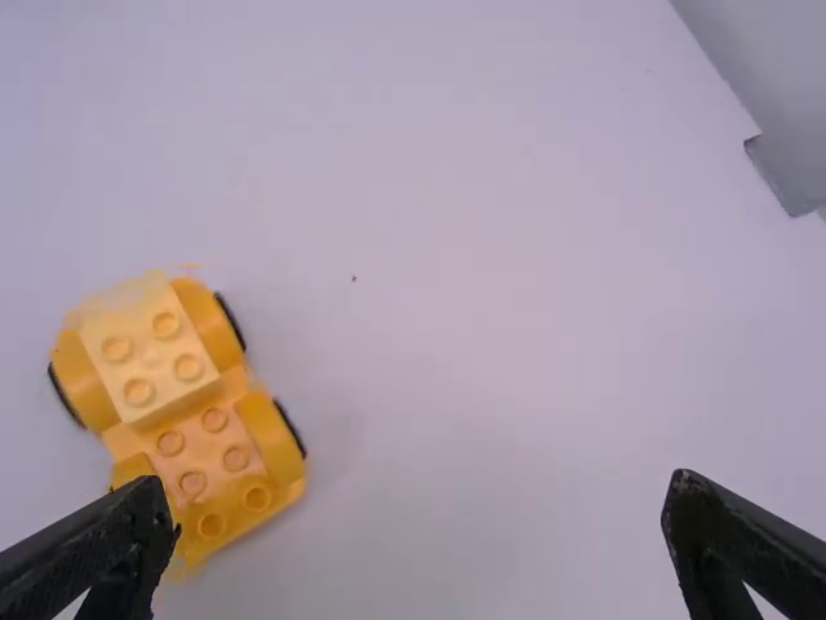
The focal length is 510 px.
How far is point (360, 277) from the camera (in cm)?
23.7
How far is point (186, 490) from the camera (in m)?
0.167
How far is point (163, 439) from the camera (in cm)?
16.9
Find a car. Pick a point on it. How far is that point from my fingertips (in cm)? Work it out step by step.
Where the fingertips would meet: at (418, 501), depth ≈ 9.5 cm
Car: at (150, 371), depth ≈ 16.0 cm
Forward = object depth - fingertip depth = 16.0 - 9.5 = 6.5 cm
Right of the fingertips ≈ -8.5 cm
Down from the fingertips ≈ -1.7 cm
Total distance = sqrt(forward^2 + right^2 + down^2) = sqrt(6.5^2 + (-8.5)^2 + (-1.7)^2) = 10.8 cm
